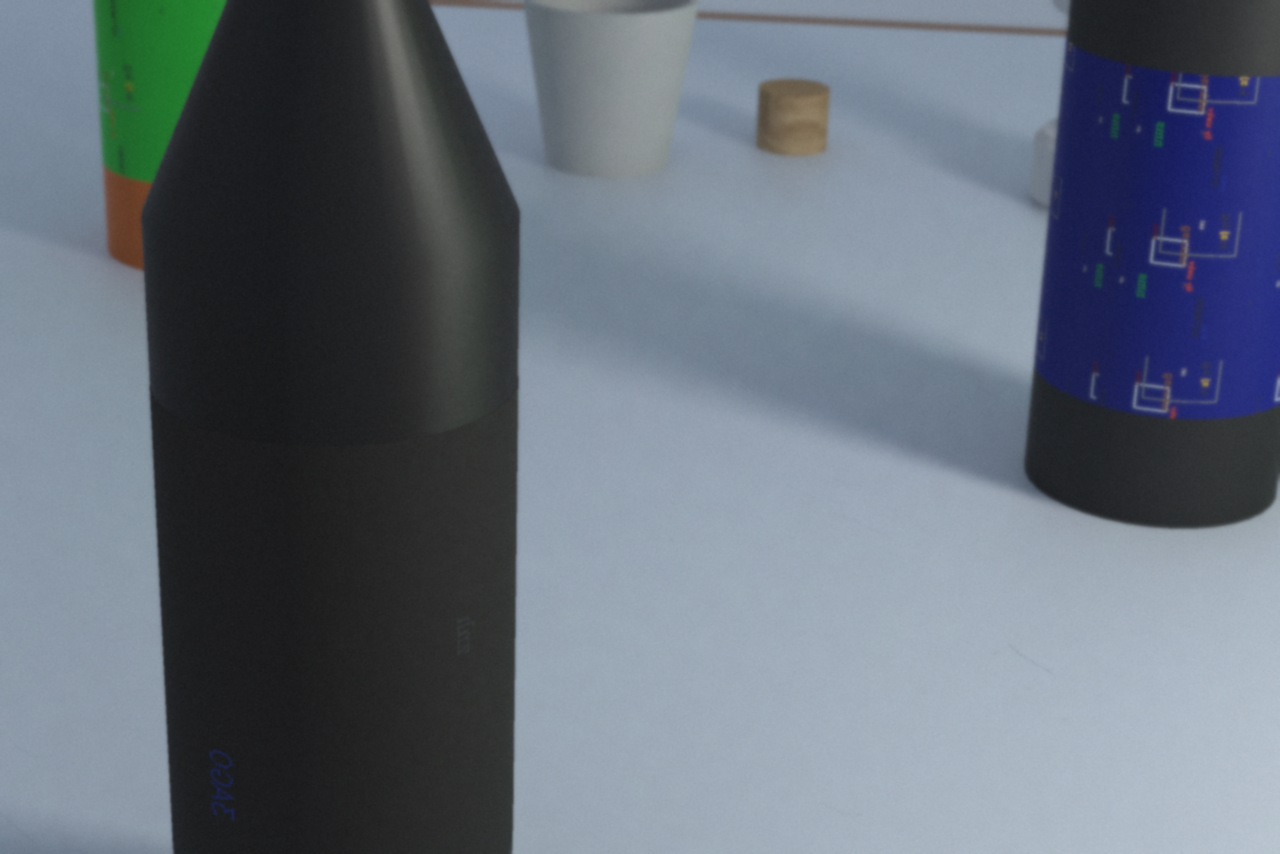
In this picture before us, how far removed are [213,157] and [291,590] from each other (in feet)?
0.284

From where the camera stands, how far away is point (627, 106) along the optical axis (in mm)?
1149

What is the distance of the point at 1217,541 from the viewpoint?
79.4cm

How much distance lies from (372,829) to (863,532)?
327 millimetres

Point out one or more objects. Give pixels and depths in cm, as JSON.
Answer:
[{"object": "cylinder", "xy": [792, 117], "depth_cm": 120.7}]

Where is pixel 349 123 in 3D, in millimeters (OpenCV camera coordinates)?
(-55, -57, 449)

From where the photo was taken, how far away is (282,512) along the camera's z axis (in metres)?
0.468

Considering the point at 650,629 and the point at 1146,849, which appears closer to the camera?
the point at 1146,849

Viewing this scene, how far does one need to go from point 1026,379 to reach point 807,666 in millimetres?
263

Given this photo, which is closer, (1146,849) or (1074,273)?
(1146,849)

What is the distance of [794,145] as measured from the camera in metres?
1.212

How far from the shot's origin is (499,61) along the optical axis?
1.381 m

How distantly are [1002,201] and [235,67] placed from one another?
742 millimetres

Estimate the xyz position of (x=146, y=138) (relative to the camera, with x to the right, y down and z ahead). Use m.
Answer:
(-0.205, -0.120, 0.992)

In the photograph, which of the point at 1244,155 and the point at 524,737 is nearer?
the point at 524,737

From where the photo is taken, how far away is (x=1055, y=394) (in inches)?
31.95

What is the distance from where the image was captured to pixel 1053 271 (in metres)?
0.804

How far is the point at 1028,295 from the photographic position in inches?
40.26
